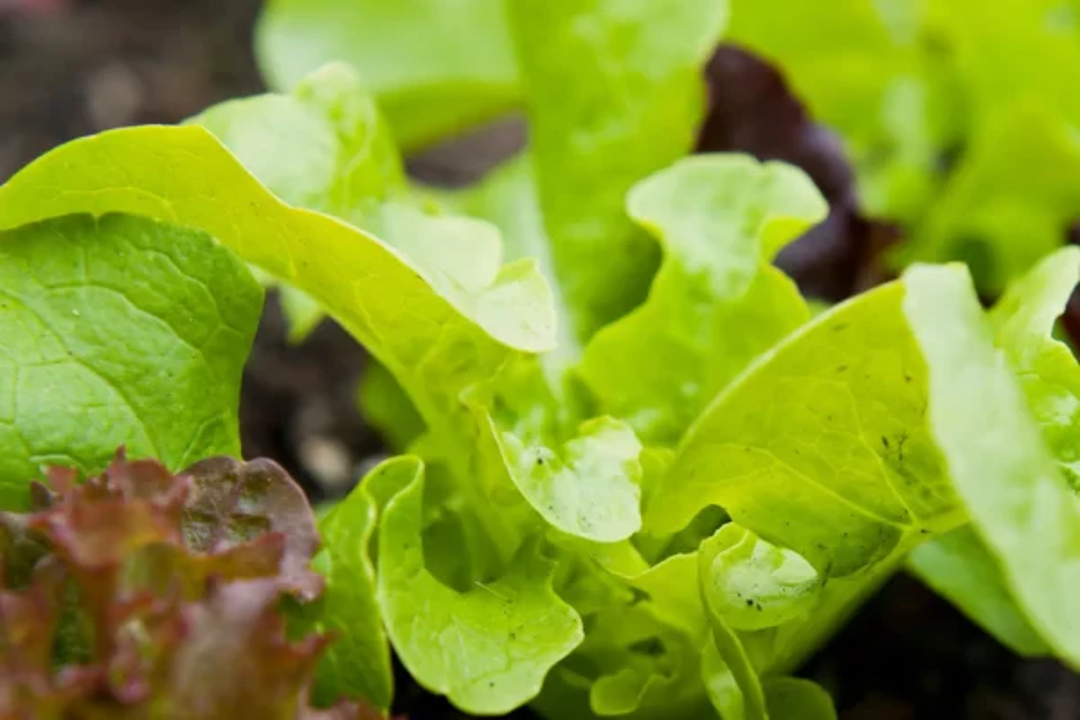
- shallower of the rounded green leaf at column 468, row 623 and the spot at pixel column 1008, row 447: spot at pixel column 1008, row 447
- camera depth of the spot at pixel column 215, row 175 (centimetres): 38.0
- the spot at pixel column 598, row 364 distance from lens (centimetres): 46.0
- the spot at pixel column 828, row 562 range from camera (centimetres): 38.6
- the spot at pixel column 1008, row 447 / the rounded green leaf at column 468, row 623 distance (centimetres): 11.7
